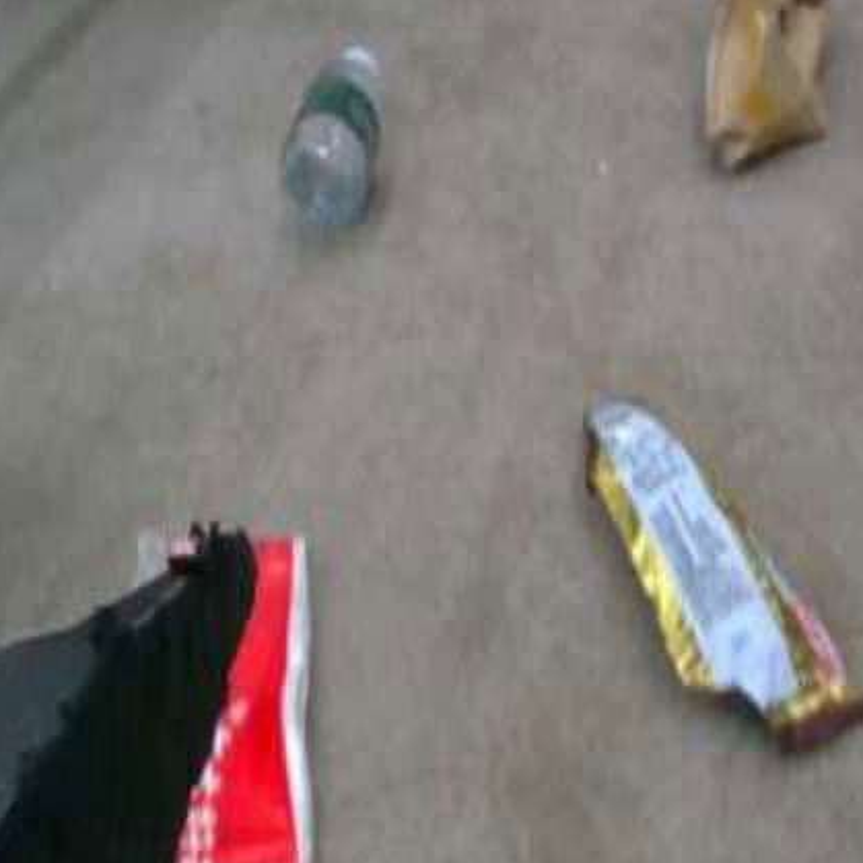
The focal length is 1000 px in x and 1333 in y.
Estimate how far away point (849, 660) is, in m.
0.450
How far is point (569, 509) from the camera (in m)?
0.525
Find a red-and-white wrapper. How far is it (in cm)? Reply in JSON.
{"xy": [264, 734], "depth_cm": 44.4}
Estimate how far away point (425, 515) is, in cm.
53.6
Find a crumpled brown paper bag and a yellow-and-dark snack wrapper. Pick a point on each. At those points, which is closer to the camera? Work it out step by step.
Crumpled brown paper bag: pixel (767, 44), depth: about 67.4 cm
Yellow-and-dark snack wrapper: pixel (717, 571), depth: about 44.7 cm
Comparison: 44.7 < 67.4
Answer: yellow-and-dark snack wrapper
